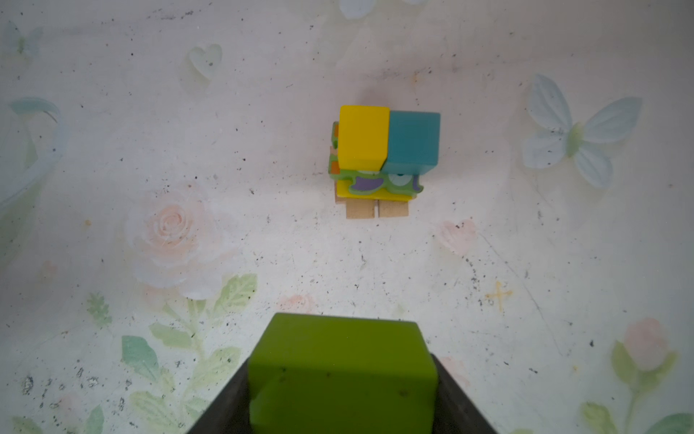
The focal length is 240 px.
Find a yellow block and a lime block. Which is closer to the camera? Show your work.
Yellow block: pixel (362, 136), depth ≈ 14.5 cm
Lime block: pixel (338, 349), depth ≈ 8.3 cm
Comparison: 8.3 < 14.5
Closer to the camera: lime block
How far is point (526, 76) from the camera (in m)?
0.232
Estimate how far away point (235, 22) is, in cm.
24.2
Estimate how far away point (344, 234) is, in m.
0.238
